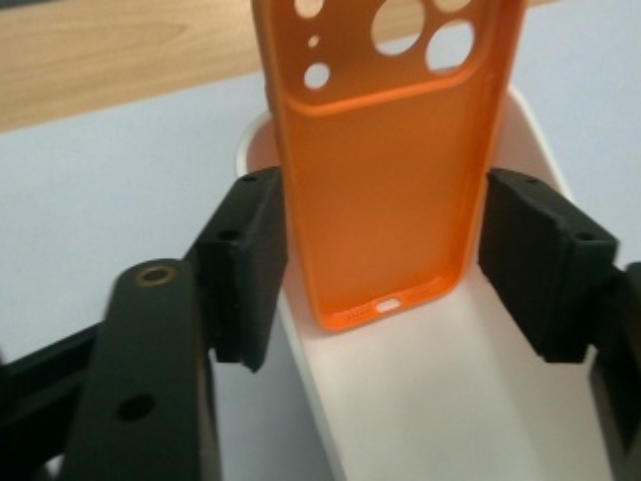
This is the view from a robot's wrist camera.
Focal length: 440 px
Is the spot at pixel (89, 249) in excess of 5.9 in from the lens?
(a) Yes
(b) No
(a) Yes
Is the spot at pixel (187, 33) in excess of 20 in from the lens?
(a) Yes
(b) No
(b) No
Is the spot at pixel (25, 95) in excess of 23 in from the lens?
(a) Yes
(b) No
(b) No
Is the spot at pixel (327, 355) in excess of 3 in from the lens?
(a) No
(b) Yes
(b) Yes
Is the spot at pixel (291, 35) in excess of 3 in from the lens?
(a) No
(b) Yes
(b) Yes
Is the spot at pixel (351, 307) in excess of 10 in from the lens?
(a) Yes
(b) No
(b) No
